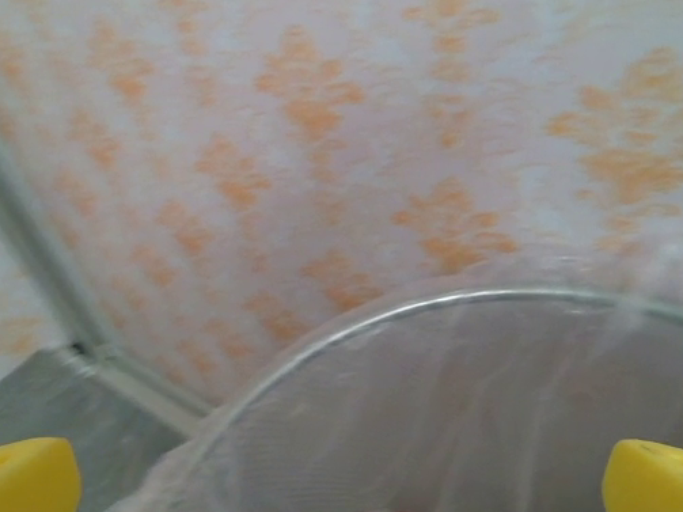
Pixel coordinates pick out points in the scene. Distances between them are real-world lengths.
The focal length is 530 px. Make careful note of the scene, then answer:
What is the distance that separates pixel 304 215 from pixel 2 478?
237mm

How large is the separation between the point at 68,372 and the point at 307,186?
458mm

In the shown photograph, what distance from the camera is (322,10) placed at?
8.49 inches

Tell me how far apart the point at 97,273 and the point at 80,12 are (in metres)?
0.318

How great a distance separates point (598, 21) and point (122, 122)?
0.968 ft

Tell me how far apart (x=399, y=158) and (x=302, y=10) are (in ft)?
0.244

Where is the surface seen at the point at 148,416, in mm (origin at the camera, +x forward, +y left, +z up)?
(534, 196, -163)

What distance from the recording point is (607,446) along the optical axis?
249 millimetres

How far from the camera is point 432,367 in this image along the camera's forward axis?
0.765 ft

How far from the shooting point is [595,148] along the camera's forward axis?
0.615 ft

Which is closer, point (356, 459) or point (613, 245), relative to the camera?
point (613, 245)

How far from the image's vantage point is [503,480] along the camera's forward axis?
283mm

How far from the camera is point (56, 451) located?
0.284 feet

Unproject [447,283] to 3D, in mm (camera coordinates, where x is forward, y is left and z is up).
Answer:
(226, -45, -12)

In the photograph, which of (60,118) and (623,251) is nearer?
(623,251)

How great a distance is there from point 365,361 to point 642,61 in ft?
0.472

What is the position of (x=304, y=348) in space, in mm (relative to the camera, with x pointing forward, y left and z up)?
(210, 15, -37)

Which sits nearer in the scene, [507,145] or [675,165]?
[675,165]

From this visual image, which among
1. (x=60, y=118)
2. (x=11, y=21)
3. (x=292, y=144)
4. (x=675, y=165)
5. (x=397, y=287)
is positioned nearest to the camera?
(x=675, y=165)

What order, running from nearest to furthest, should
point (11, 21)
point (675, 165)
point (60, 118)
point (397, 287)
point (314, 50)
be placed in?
point (675, 165)
point (314, 50)
point (397, 287)
point (11, 21)
point (60, 118)

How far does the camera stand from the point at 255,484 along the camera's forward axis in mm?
198

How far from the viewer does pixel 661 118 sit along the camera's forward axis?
17.0 centimetres

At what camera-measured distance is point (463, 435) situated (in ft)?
0.861
